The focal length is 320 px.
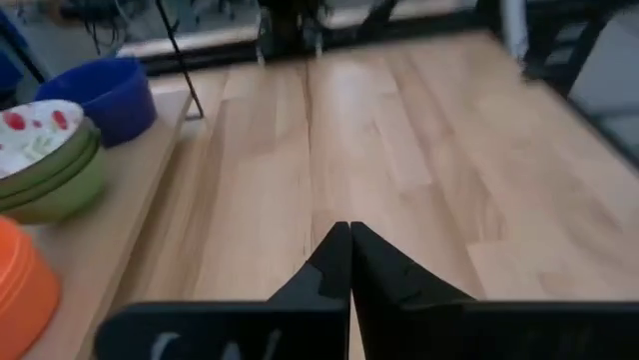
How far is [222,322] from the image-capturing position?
35 mm

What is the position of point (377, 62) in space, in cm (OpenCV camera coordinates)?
(9.7, -20.9, 55.9)

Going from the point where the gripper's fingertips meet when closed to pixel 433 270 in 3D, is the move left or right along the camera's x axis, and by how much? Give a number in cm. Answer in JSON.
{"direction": "right", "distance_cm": 8.9}

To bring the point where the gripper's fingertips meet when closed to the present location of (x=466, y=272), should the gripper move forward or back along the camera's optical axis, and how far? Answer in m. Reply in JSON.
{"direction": "forward", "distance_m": 0.171}

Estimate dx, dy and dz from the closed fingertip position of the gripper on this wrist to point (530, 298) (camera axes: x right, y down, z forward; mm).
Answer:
(159, 74, 150)

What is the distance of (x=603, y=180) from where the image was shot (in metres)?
0.329

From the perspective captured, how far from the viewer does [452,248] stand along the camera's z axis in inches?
11.75

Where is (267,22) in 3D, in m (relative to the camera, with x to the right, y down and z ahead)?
(-0.105, -0.305, 0.612)

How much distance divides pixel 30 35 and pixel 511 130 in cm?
393.9

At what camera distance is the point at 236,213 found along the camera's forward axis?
361mm

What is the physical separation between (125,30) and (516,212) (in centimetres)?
284.0

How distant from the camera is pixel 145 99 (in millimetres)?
405

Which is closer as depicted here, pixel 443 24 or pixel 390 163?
pixel 390 163

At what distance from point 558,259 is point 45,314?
415 millimetres

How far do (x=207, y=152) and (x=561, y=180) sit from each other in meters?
0.426

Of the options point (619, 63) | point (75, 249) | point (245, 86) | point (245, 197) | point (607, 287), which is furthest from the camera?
point (619, 63)

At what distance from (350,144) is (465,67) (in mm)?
253

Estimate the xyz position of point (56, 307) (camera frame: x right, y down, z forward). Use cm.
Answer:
(-21.3, 10.0, 25.6)

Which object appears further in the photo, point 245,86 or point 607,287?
point 245,86

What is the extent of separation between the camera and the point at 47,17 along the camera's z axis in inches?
109.90

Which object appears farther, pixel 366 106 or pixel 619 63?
pixel 619 63

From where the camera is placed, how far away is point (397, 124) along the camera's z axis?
17.08 inches

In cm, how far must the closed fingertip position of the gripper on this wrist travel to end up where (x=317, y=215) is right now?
23.7

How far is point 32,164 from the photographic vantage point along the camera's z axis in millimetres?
257

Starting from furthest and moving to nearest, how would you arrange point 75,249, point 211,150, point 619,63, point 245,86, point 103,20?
point 103,20, point 619,63, point 245,86, point 211,150, point 75,249

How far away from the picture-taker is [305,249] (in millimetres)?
319

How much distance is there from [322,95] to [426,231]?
0.934 ft
